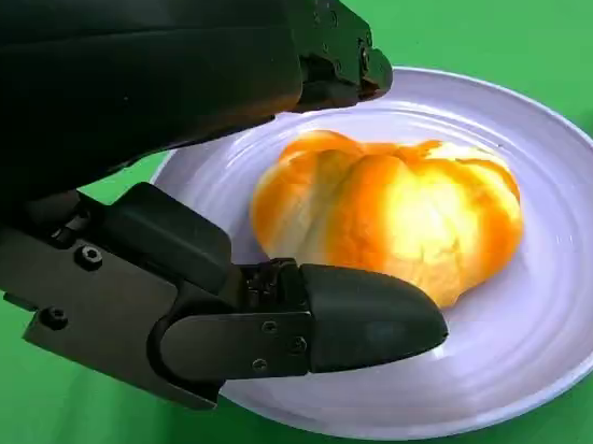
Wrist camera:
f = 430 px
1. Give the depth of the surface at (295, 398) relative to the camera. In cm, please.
Roughly 13.9 centimeters
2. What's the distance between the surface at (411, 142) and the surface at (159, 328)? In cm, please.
Roughly 17.6 centimeters
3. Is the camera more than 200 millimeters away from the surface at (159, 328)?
No
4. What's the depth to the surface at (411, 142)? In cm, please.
Roughly 22.4 centimeters
